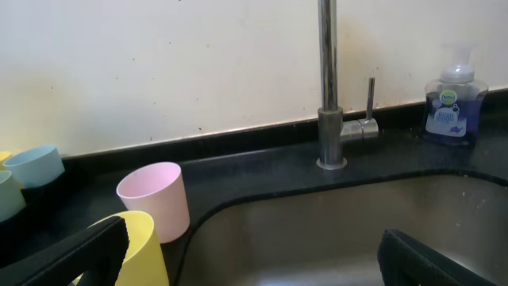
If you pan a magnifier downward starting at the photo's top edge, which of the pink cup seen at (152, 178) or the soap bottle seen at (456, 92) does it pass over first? the soap bottle
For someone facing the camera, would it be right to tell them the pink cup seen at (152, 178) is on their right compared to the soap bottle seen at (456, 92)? yes
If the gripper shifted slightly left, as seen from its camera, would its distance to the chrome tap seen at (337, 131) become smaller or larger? larger
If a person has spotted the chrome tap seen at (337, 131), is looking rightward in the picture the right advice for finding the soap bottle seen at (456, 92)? yes
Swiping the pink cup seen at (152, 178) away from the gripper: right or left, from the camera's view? left
